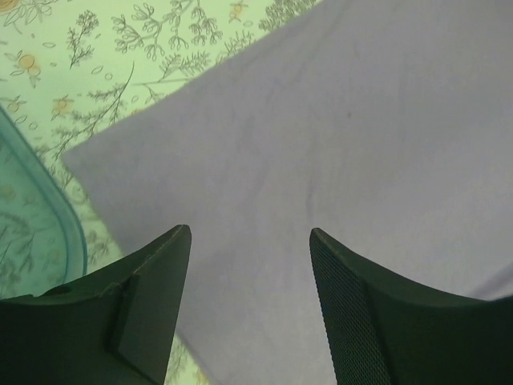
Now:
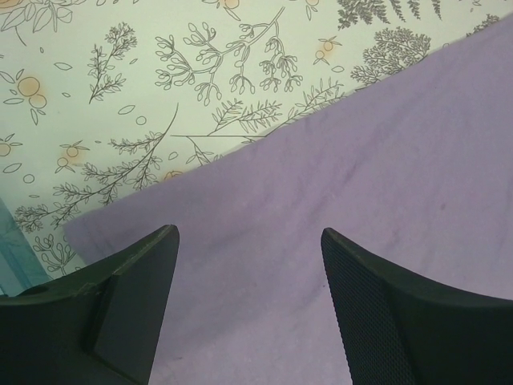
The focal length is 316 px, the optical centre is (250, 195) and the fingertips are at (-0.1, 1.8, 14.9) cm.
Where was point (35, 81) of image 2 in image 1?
[31, 57]
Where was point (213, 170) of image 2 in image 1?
[165, 105]
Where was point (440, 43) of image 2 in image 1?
out of view
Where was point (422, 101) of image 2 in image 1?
[316, 38]
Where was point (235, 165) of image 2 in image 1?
[181, 100]
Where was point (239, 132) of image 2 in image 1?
[181, 77]
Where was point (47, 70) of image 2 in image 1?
[38, 48]
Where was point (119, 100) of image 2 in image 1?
[91, 64]
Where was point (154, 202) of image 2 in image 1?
[125, 133]
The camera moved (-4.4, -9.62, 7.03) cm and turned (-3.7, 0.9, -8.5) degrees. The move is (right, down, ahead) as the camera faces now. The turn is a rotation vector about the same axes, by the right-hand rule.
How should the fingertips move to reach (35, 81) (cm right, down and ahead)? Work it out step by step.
Same point in image 1: (31, 57)
Lens distortion: small
Corrected for the turn = (31, 57) rotated by (3.7, -0.9, 8.5) degrees = (41, -3)
Disparity in y = -3 - 81 = -84 px
Pixels from centre = -3 - 195 = -198 px
Depth = (focal length × move down - pixels from centre × move ahead) / disparity = (316 × (-9.62) - (-198) × 7.03) / (-84) = (-3039.92 - (-1391.94)) / (-84) = -1647.98 / (-84) = 19.6 cm
Right of the camera ≈ -13.5 cm
Down from the camera ≈ -7.2 cm
Offset = (right, down, depth) - fingertips = (-13.5, -7.2, 19.6) - (-0.1, 1.8, 14.9) = (-13.4, -9.0, 4.7) cm
Between the fingers? no
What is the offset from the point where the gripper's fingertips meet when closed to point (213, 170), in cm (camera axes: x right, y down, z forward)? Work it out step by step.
Same point in image 1: (165, 105)
Lens distortion: small
Corrected for the turn = (165, 105) rotated by (3.7, -0.9, 8.5) degrees = (174, 70)
Disparity in y = 70 - 170 = -100 px
Pixels from centre = 70 - 195 = -125 px
Depth = (focal length × move down - pixels from centre × move ahead) / disparity = (316 × (-9.62) - (-125) × 7.03) / (-100) = (-3039.92 - (-878.75)) / (-100) = -2161.17 / (-100) = 21.6 cm
Right of the camera = (x - centre x) × depth / focal length = (213 - 250) × 21.6 / 316 = -2.5 cm
Down from the camera = (y - centre y) × depth / focal length = (170 - 195) × 21.6 / 316 = -1.7 cm
Offset = (right, down, depth) - fingertips = (-2.5, -1.7, 21.6) - (-0.1, 1.8, 14.9) = (-2.4, -3.5, 6.7) cm
Between the fingers? no
